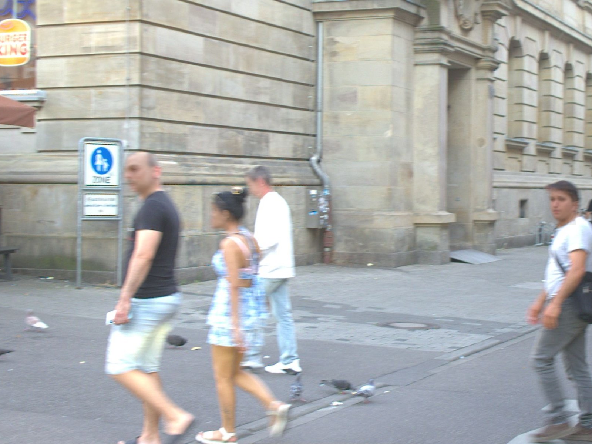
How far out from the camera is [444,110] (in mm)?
24337

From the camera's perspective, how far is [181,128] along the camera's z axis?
1898 cm

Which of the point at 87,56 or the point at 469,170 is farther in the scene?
the point at 469,170

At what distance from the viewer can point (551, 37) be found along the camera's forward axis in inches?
1427

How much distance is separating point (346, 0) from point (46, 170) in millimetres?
7403

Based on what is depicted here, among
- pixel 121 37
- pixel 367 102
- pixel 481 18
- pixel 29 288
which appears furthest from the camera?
pixel 481 18

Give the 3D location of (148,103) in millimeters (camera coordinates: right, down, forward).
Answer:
(-2123, -1702, 18286)

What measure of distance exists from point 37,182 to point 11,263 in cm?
129

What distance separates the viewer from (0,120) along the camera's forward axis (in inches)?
650

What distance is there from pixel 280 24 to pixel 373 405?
13.3 metres

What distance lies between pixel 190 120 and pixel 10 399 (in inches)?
407

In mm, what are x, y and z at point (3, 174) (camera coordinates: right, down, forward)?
(-4382, -717, 19088)

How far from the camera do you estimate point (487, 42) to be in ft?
87.1

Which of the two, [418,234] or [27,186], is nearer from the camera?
[27,186]

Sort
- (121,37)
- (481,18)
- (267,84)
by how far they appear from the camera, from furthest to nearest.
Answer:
(481,18)
(267,84)
(121,37)

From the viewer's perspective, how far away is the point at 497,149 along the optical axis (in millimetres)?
27356

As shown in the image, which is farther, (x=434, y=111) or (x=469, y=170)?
(x=469, y=170)

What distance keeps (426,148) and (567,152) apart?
1511 centimetres

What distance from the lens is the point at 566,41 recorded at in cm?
3813

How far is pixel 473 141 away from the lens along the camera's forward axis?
1073 inches

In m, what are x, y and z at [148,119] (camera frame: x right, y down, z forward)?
(-2.12, -1.47, 18.29)

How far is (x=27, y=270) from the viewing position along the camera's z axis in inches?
737

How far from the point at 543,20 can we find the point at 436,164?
492 inches
